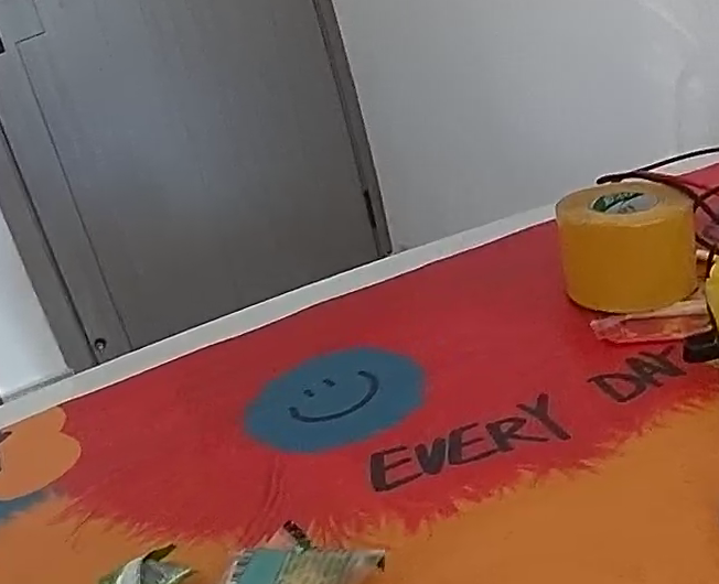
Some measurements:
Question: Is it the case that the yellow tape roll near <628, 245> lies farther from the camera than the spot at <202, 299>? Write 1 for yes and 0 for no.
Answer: 0

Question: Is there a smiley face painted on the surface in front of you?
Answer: Yes, a smiley face is painted on the red part of the surface.

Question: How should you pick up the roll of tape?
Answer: Grip it gently but firmly around its outer sides and lift it straight up, keeping clear of the dark cables beside it.

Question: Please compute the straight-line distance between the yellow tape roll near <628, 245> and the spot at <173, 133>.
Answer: about 154 centimeters

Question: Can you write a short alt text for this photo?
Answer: A brightly painted tabletop with lettering and a smiley face, with a roll of tape and small wrappers on it and a grey door behind.

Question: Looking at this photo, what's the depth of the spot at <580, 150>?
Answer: about 113 centimeters

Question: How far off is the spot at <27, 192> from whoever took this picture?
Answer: about 173 centimeters

